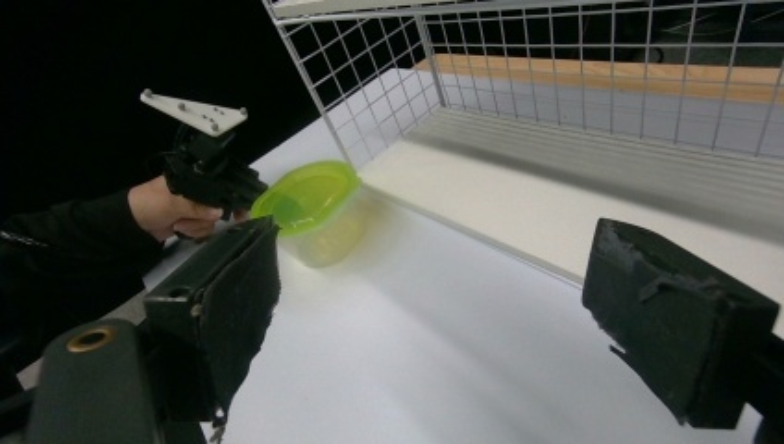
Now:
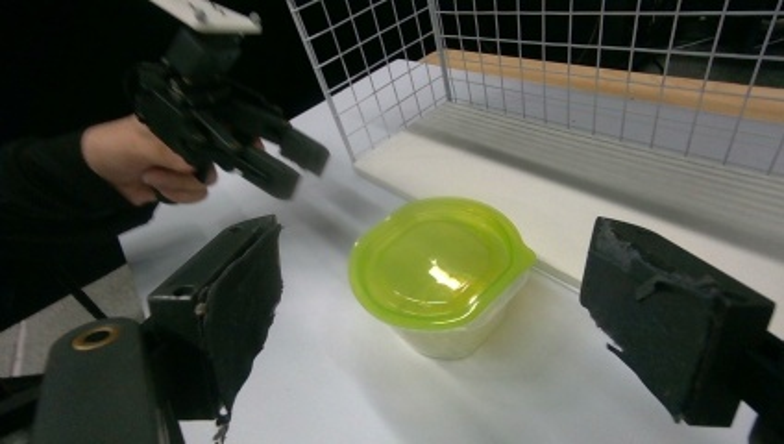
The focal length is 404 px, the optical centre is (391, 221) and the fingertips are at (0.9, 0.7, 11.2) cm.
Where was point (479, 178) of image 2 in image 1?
[477, 181]
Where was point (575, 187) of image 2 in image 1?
[569, 184]
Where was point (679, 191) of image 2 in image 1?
[670, 180]
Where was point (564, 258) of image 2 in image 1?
[563, 253]
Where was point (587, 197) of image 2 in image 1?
[580, 192]
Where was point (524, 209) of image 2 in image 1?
[521, 209]
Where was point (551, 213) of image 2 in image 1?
[548, 211]
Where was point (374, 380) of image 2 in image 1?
[384, 380]
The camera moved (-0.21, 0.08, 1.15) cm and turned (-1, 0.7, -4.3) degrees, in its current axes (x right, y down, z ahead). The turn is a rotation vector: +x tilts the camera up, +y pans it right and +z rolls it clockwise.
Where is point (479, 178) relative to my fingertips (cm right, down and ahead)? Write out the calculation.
In image 1: (477, 181)
Lens distortion: small
With the camera's turn undone = (477, 181) rotated by (1, -0.7, 4.3) degrees = (475, 180)
Parallax in x = 475 − 479 = -4 px, too small to triangulate
Depth by eye ≈ 36.5 cm
Right of the camera = (x − centre x) × depth / focal length = (479 − 391) × 36.5 / 404 = 8.0 cm
Down from the camera = (y − centre y) × depth / focal length = (178 − 221) × 36.5 / 404 = -3.9 cm
Offset = (right, down, depth) − fingertips = (8.0, -3.9, 36.5) − (0.9, 0.7, 11.2) = (7.1, -4.6, 25.3) cm
Is that point where the fingertips would close? no
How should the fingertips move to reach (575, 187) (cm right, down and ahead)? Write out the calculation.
In image 1: (569, 184)
Lens distortion: small
With the camera's turn undone = (569, 184) rotated by (1, -0.7, 4.3) degrees = (566, 190)
Parallax in x = 566 − 575 = -9 px, too small to triangulate
Depth by eye ≈ 32.2 cm
Right of the camera = (x − centre x) × depth / focal length = (575 − 391) × 32.2 / 404 = 14.7 cm
Down from the camera = (y − centre y) × depth / focal length = (187 − 221) × 32.2 / 404 = -2.7 cm
Offset = (right, down, depth) − fingertips = (14.7, -2.7, 32.2) − (0.9, 0.7, 11.2) = (13.8, -3.4, 21.0) cm
Is that point where the fingertips would close? no
